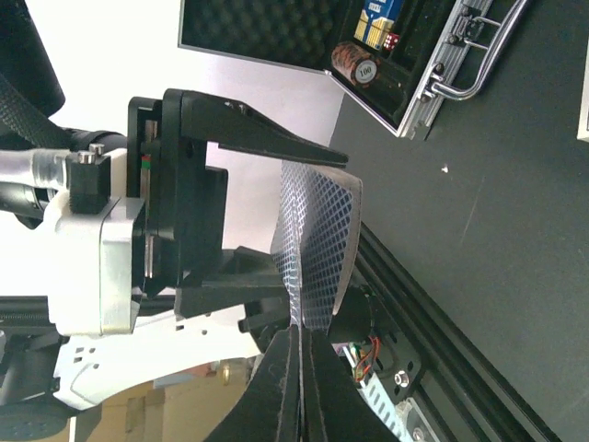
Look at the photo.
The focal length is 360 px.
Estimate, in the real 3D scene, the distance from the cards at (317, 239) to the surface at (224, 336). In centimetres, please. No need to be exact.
~24 centimetres
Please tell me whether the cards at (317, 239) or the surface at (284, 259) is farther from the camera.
the surface at (284, 259)
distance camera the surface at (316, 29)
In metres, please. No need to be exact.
~0.47 metres
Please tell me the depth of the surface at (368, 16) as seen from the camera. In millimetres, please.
~428 millimetres
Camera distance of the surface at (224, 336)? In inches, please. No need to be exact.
~14 inches
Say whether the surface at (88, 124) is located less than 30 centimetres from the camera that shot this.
no
